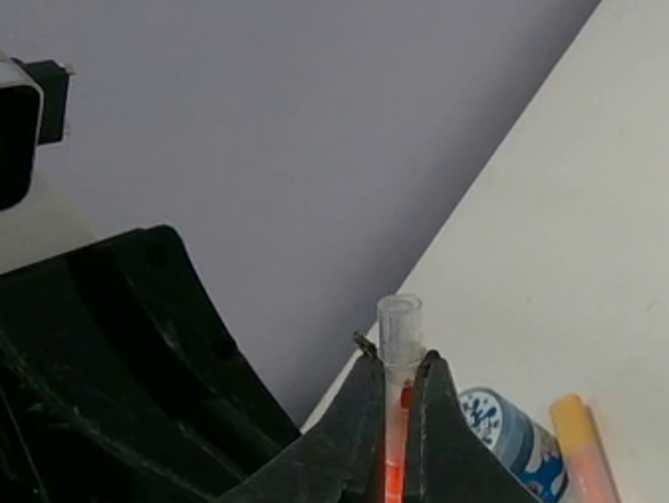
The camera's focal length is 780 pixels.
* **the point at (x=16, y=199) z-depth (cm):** 22.1
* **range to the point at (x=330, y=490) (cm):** 8.4
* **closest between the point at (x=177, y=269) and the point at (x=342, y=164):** point at (x=177, y=269)
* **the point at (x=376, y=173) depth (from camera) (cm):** 78.5
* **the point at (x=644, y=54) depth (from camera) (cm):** 68.6
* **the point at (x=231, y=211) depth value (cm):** 73.1
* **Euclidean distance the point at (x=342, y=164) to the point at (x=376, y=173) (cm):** 3.8
